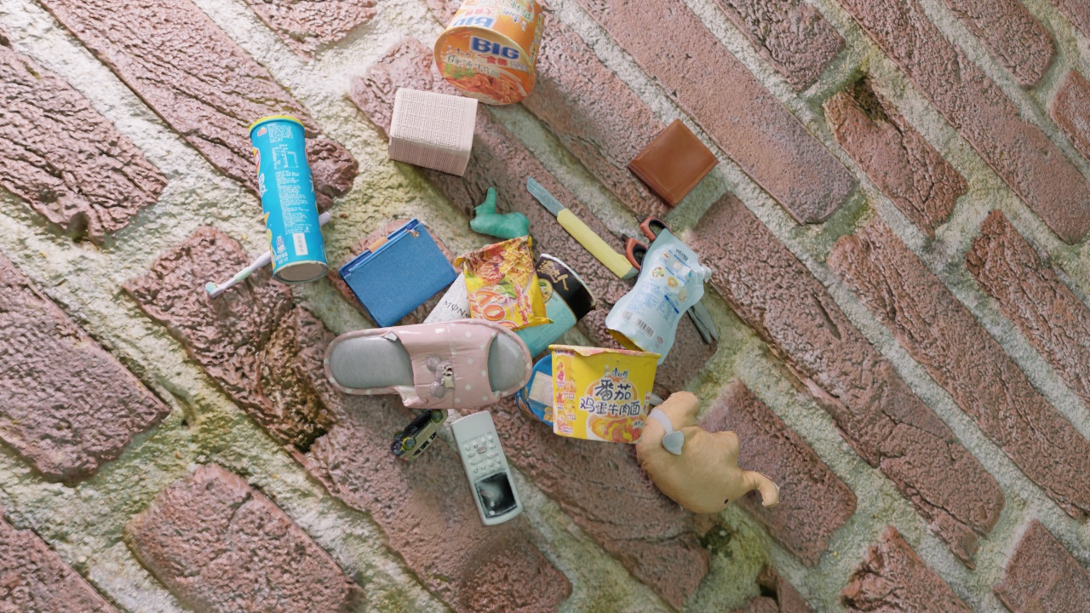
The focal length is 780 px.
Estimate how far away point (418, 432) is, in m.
1.013
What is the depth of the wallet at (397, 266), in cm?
106.6
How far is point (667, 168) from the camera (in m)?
1.214
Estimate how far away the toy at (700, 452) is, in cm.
111.6
